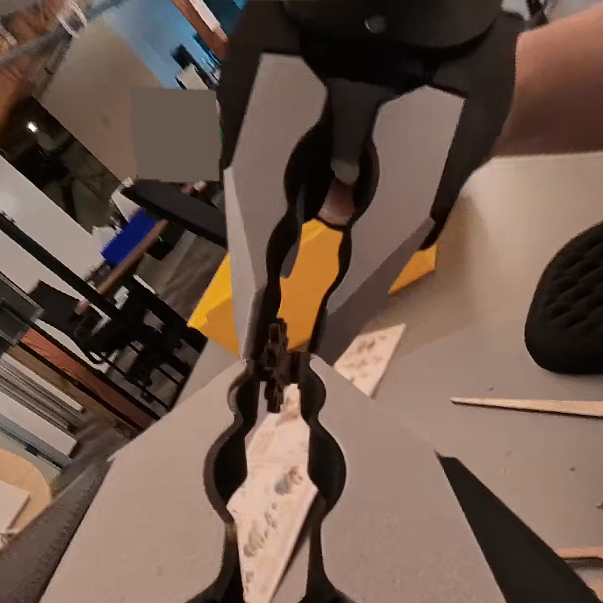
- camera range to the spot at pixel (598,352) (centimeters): 29
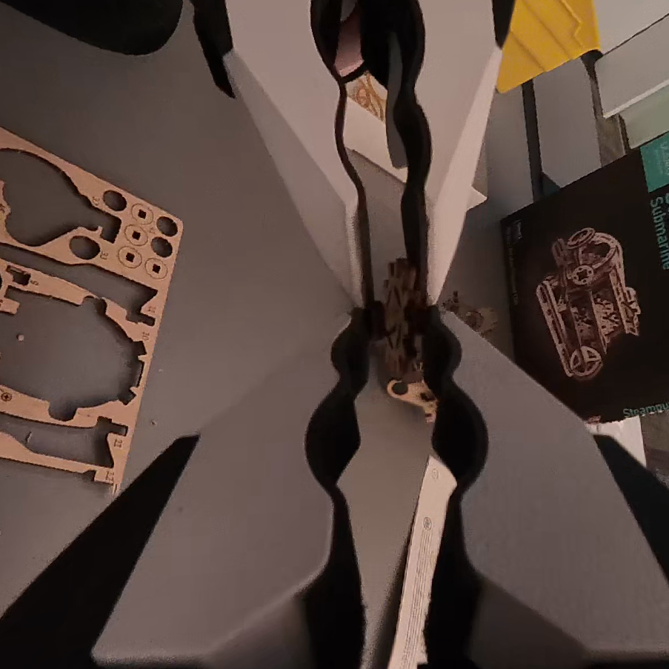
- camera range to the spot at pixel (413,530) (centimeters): 35
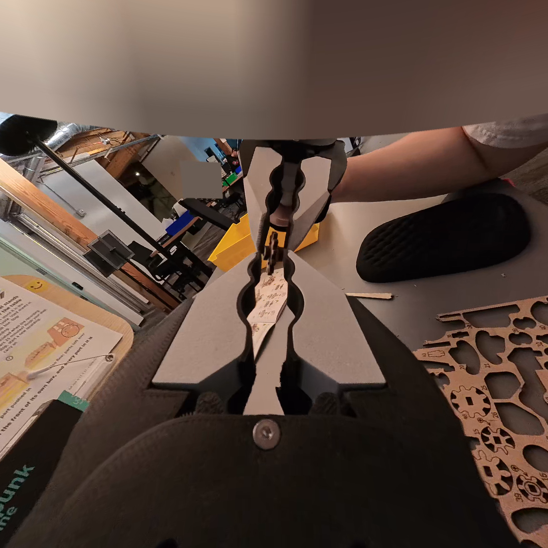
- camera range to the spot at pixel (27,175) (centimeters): 301
